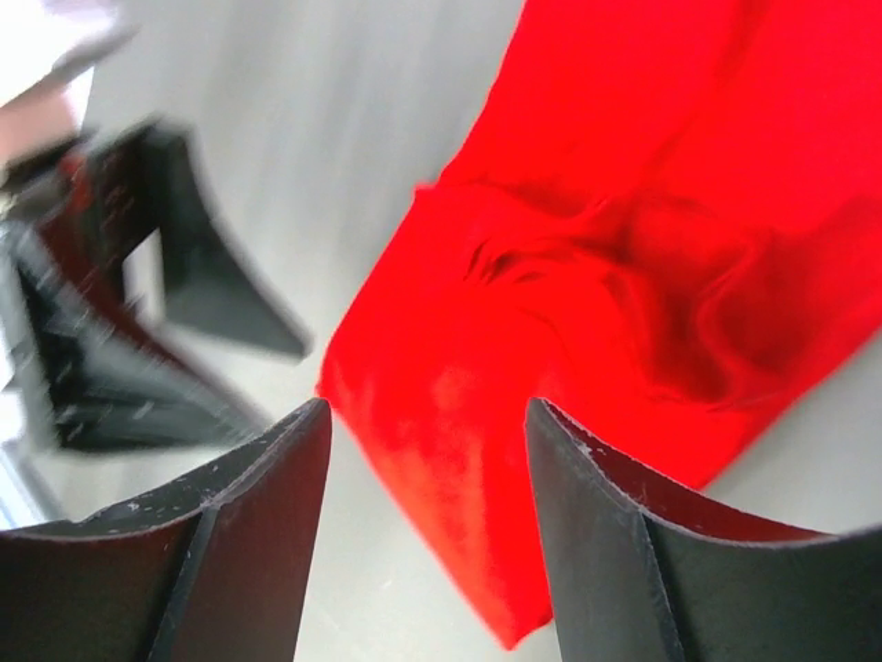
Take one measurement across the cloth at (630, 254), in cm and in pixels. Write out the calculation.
Physical span ~ 20.8 cm
Edges: (490, 98), (776, 417)
Apparent span = sqrt((776 - 490)**2 + (417 - 98)**2) = 428 px
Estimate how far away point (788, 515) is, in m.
0.222
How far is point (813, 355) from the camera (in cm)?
20.7
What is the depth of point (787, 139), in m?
0.215
